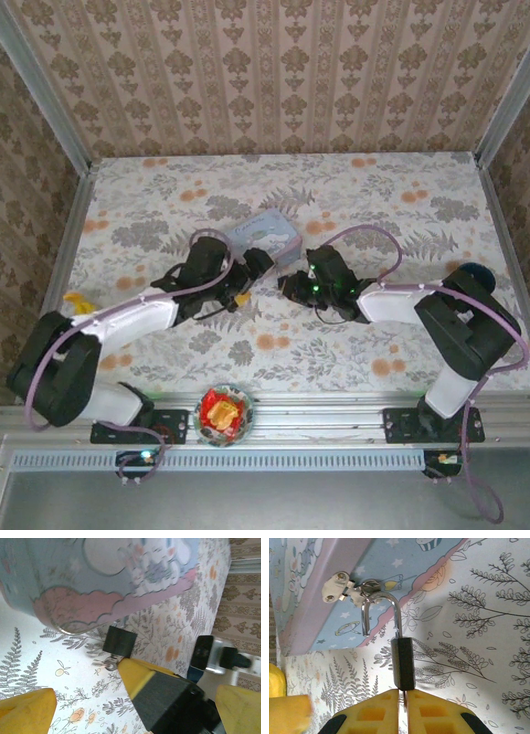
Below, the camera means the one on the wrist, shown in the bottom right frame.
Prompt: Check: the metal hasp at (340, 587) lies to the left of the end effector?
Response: Yes

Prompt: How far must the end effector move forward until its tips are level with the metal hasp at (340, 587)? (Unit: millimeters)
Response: About 21 mm

